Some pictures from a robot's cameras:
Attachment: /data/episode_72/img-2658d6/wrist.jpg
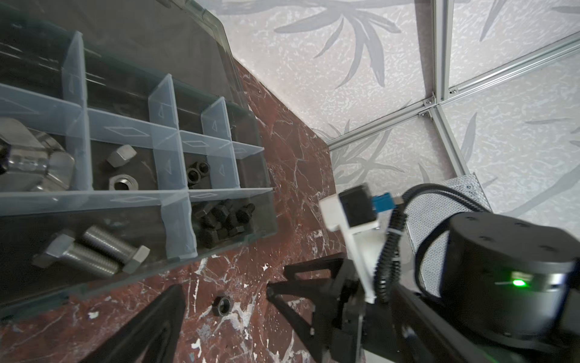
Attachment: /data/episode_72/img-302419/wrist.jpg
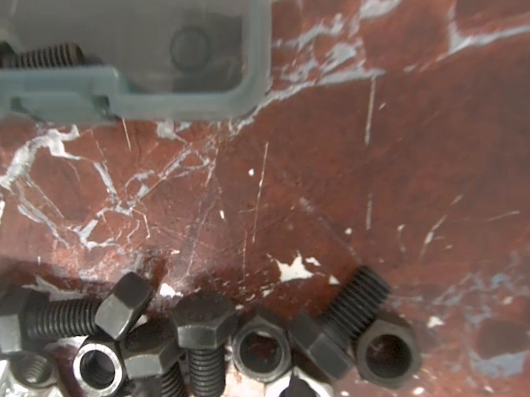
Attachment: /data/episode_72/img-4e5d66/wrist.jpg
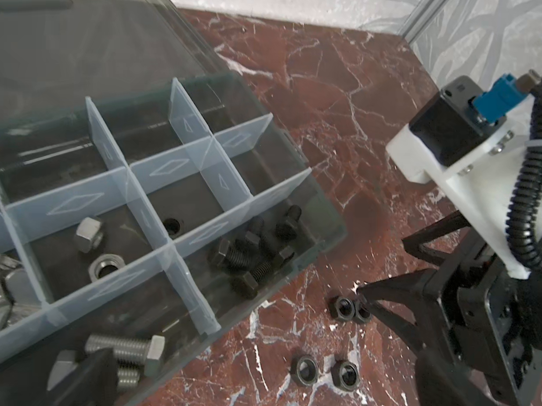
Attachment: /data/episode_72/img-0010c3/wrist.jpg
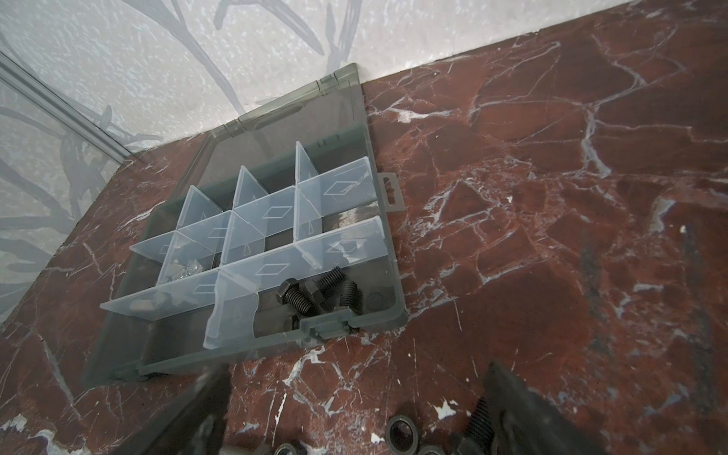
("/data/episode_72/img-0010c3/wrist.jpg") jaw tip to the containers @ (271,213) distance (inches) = 8.2
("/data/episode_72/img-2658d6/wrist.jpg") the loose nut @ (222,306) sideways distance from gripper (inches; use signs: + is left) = 3.3
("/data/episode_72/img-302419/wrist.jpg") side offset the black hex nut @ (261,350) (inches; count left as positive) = -0.6
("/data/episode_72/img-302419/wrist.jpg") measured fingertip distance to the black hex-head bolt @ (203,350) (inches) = 1.0
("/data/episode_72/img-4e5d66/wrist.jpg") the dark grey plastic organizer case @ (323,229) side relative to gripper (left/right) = right
